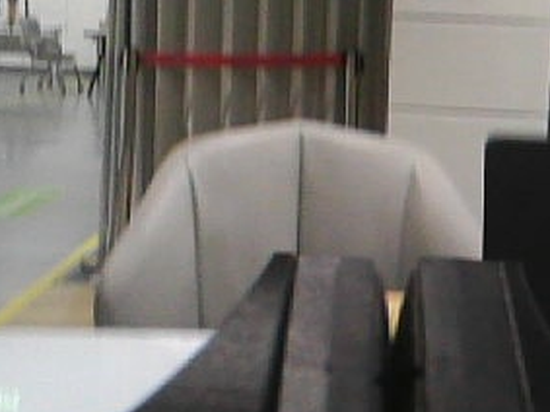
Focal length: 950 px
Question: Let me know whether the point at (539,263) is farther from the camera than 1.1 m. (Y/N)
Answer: N

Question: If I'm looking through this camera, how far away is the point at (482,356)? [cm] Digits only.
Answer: 9.4

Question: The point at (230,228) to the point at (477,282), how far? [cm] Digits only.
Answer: 112.7

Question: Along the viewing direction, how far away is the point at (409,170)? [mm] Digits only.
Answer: 1243

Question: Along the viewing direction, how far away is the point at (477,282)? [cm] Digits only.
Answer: 10.7

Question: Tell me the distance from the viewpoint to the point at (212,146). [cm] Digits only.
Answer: 126.0

